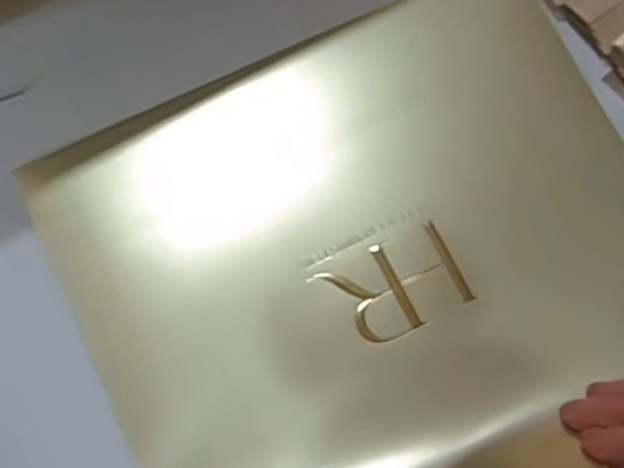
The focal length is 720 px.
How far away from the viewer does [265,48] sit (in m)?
0.533

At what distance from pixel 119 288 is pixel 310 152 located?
0.409 ft

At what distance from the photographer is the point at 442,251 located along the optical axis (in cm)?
37.4

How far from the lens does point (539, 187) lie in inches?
15.25

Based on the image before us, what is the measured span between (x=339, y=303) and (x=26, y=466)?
228 millimetres

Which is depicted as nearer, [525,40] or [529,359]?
[529,359]

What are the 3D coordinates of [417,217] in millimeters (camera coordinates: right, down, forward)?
(57, -8, 378)

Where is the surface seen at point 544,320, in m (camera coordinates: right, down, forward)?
(0.122, 0.045, 0.363)

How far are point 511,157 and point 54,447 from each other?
33.0cm

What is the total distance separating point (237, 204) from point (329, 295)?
0.072m

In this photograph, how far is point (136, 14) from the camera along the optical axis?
1.682ft

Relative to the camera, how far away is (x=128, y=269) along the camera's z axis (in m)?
0.379

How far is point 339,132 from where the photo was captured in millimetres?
408

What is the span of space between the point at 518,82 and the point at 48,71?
0.295 meters

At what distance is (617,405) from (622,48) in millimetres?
214

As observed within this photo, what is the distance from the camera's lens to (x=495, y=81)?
401mm

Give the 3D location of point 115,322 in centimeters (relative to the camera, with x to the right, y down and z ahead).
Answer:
(-9.7, 4.6, 37.0)

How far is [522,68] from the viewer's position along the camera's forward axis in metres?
0.399

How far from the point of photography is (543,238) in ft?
1.242
